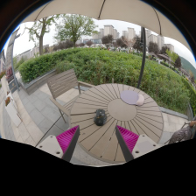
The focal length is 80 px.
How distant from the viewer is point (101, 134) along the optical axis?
0.413 m

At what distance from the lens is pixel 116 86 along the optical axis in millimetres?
857

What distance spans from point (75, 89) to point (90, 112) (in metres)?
1.857

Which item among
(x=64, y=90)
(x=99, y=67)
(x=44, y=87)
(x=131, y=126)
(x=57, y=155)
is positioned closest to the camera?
(x=57, y=155)

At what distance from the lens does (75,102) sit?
63.1 cm

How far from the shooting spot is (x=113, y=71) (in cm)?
195.4

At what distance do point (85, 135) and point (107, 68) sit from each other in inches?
77.89

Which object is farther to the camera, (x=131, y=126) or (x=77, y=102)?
(x=77, y=102)

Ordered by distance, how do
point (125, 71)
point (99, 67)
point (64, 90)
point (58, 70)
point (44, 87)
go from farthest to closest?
point (58, 70), point (44, 87), point (99, 67), point (125, 71), point (64, 90)

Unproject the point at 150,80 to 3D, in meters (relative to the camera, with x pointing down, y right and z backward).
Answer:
(-0.455, 1.429, -1.673)

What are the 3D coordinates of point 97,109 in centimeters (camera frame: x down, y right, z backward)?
(8.5, -0.4, -57.9)

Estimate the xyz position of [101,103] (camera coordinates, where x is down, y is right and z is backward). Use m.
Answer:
(0.048, 0.024, -0.625)

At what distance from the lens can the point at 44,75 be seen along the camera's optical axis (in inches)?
96.05

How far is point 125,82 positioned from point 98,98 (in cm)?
145.0

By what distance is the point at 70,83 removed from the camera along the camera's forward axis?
3.664ft

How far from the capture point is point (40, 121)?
4.049 ft

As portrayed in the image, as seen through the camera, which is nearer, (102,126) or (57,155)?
(57,155)

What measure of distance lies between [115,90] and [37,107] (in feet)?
6.649

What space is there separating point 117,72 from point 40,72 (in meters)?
3.022

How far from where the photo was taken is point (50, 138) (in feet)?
0.289

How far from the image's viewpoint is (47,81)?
33.13 inches

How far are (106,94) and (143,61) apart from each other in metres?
0.811
